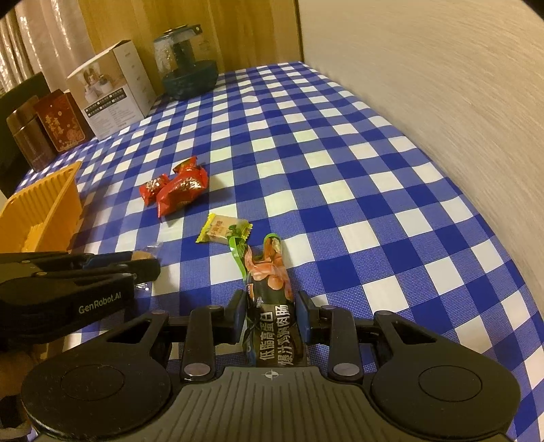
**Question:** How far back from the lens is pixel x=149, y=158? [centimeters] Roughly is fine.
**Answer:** 34

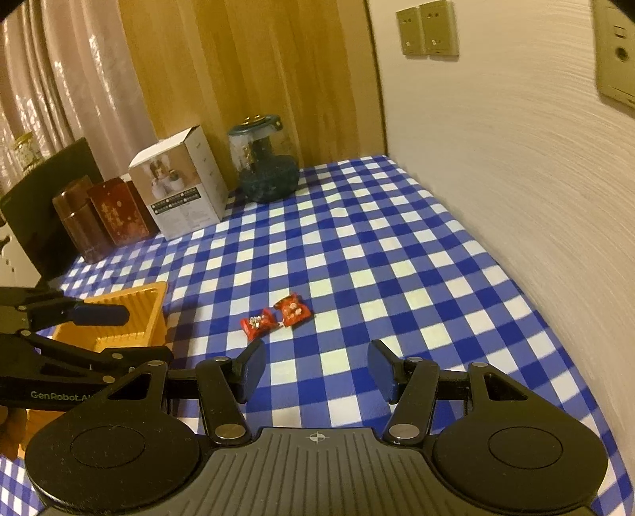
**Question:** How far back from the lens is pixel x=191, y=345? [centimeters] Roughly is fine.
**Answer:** 35

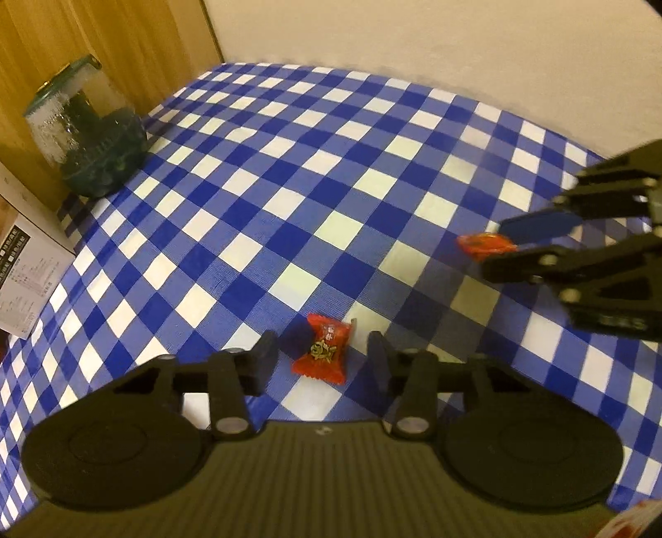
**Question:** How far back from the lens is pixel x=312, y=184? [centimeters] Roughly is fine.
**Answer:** 26

